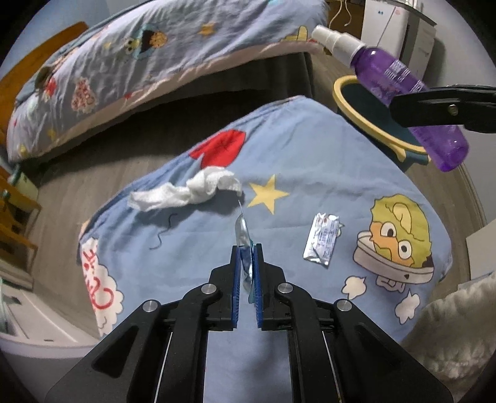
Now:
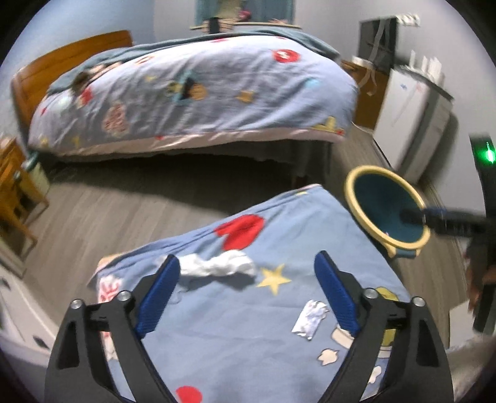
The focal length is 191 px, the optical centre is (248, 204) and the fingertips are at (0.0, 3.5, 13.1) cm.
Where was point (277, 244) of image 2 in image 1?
[265, 155]
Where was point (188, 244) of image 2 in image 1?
[162, 177]
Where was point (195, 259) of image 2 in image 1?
[168, 187]
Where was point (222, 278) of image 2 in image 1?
[204, 204]
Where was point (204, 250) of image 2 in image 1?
[179, 179]
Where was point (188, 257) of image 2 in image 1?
[162, 187]
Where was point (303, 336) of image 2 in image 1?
[317, 261]
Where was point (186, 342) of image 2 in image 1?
[173, 293]
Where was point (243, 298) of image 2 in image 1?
[233, 224]
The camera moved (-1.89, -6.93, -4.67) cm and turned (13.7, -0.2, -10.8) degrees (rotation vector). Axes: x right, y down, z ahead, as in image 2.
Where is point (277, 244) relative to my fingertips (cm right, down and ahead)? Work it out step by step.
Same point in image 1: (265, 155)
Lens distortion: small
With the camera's turn undone = (265, 155) rotated by (-13.7, 0.2, 10.8) degrees = (270, 205)
Shift in y = 205 - 244 = -39 px
Pixels from centre = 205 - 204 = 1 px
Depth = (focal length * move down - pixels from centre * move ahead) / shift = (191 * (-6.93) - 1 * (-4.67)) / (-39) = (-1323.63 - (-4.67)) / (-39) = -1318.96 / (-39) = 33.8 cm
Right of the camera: about 5.3 cm
Down from the camera: about 7.1 cm
From the fingertips = (right, down, depth) - fingertips = (5.3, 7.1, 33.8) - (0.0, 3.5, 13.1) = (5.3, 3.6, 20.7) cm
Between the fingers? no
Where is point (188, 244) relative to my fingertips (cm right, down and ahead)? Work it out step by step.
Same point in image 1: (162, 177)
Lens distortion: too large to triangulate
Depth by eye: about 31.0 cm
Right of the camera: about -10.1 cm
Down from the camera: about 6.8 cm
From the fingertips = (right, down, depth) - fingertips = (-10.1, 6.8, 31.0) - (0.0, 3.5, 13.1) = (-10.1, 3.3, 17.9) cm
Between the fingers? no
